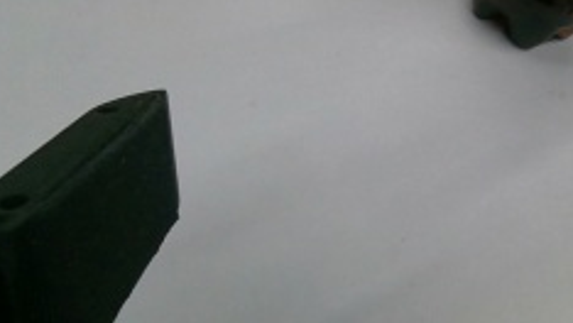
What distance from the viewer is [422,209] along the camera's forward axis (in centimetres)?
19.5

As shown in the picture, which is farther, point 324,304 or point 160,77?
point 160,77

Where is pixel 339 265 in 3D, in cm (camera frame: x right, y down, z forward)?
(1.8, 3.5, 18.2)

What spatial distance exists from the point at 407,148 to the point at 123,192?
5.78 inches

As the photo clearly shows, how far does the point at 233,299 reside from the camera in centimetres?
17.4

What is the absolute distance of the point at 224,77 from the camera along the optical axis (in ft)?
0.725

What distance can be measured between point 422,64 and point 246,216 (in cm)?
10.7

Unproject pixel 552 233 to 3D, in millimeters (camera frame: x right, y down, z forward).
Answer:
(101, 28, 193)

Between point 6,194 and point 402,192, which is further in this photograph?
point 402,192

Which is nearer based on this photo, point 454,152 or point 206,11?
point 454,152

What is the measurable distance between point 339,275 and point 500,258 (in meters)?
0.060

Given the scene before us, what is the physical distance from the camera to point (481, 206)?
19.7cm

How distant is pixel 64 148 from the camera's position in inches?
3.09

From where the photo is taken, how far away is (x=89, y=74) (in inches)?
8.50

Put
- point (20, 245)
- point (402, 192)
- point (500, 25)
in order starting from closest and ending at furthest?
point (20, 245) → point (402, 192) → point (500, 25)

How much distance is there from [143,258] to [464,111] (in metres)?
0.169

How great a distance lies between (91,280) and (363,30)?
0.193 metres

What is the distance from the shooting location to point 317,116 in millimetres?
214

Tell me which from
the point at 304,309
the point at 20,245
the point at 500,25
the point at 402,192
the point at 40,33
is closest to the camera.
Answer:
the point at 20,245

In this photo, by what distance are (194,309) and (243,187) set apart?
0.144 ft

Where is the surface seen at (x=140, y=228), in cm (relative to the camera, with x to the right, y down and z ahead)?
(-2.2, 1.0, 8.7)

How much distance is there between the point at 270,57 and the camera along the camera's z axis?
22.9 cm

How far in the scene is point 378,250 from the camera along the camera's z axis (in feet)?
0.608
